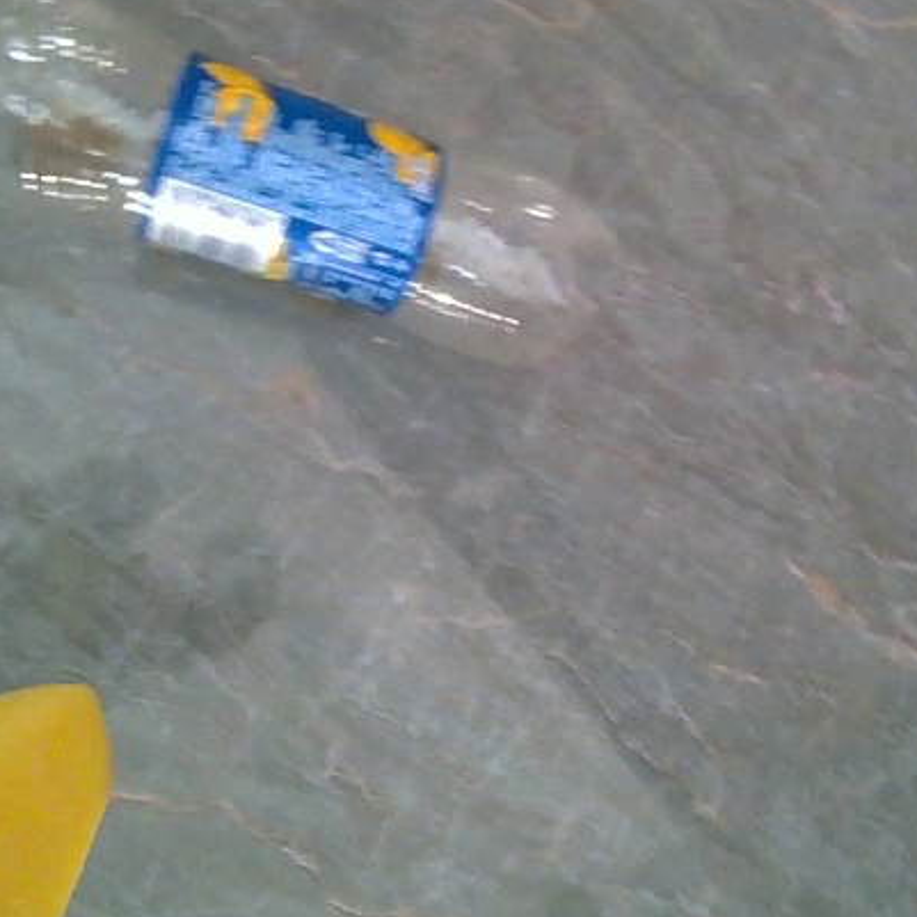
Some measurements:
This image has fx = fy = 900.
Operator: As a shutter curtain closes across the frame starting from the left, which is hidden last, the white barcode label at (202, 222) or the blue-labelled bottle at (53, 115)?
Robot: The white barcode label.
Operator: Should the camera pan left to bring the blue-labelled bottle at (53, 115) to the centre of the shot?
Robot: Yes.
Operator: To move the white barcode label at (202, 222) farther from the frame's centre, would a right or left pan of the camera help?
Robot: Right.
